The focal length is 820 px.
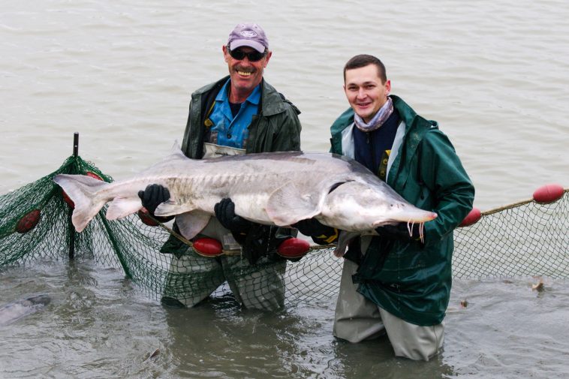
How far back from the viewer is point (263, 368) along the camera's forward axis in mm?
5043

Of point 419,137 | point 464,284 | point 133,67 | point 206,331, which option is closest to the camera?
point 419,137

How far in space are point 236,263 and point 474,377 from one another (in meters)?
1.73

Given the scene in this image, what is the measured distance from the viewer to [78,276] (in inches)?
248

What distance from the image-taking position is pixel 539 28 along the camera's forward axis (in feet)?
46.6

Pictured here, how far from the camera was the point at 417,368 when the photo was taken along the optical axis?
4.98 metres

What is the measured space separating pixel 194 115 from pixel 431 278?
6.21ft

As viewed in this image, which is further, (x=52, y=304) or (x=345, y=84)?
(x=52, y=304)

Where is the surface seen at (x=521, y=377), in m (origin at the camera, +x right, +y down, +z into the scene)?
(1.45, 1.15, 5.02)

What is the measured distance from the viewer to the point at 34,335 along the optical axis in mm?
5297

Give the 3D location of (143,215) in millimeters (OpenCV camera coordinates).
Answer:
(-965, 179, 5605)

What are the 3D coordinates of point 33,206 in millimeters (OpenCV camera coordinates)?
(-1842, 127, 6027)

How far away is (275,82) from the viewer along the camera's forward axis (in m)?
11.8

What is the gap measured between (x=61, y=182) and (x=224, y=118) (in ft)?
3.86

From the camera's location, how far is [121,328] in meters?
5.49

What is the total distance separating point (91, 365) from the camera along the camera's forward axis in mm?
4965

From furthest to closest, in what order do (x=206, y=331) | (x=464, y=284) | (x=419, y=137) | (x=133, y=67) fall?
(x=133, y=67)
(x=464, y=284)
(x=206, y=331)
(x=419, y=137)

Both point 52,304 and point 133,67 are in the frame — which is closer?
point 52,304

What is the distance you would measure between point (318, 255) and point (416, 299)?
1.67 metres

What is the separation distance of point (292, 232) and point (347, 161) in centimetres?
104

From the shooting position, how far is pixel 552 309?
5.96 m

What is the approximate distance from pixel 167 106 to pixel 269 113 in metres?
5.87

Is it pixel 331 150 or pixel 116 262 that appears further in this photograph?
pixel 116 262
